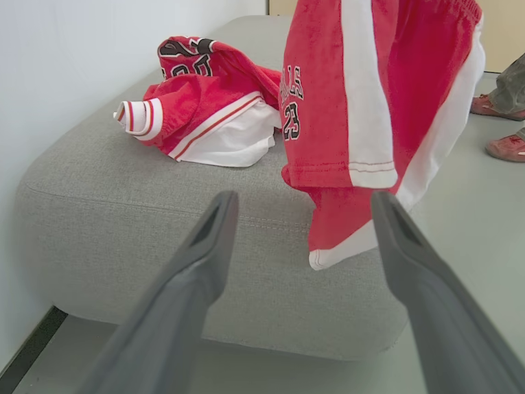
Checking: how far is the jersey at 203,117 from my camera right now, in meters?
Looks like 0.396 meters.
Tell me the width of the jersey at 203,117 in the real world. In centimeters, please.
Best guess: 15.7 centimeters.
